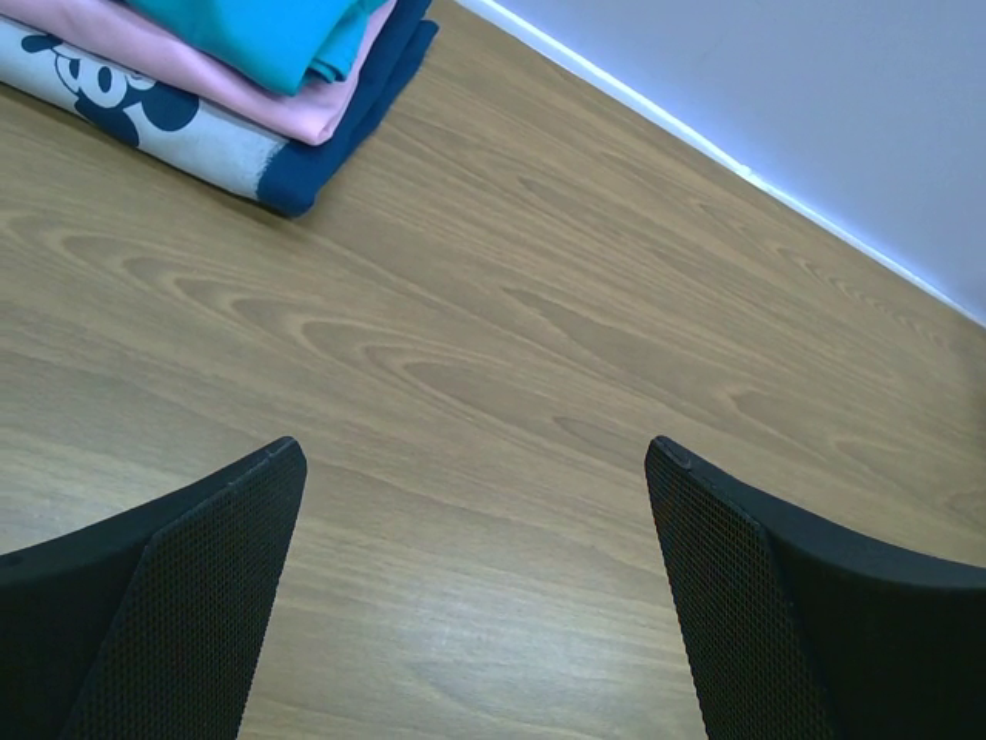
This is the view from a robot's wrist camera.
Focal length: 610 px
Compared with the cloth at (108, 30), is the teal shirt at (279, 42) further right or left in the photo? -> right
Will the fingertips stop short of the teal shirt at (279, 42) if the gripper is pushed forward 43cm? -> no
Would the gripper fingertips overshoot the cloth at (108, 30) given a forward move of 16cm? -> no
